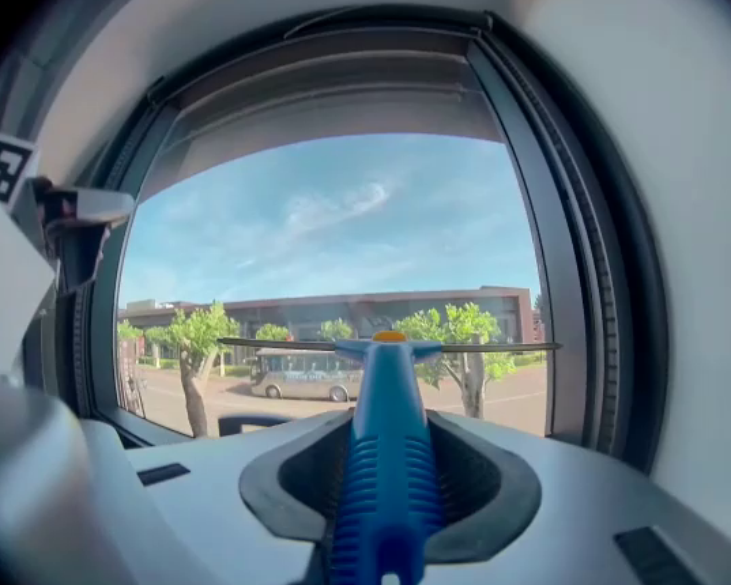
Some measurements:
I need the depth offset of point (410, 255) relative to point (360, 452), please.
0.291 m

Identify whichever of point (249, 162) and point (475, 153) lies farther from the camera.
Point (249, 162)

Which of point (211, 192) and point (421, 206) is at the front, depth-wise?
Point (421, 206)

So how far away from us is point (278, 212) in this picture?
0.420 m

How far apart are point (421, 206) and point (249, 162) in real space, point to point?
0.437 m

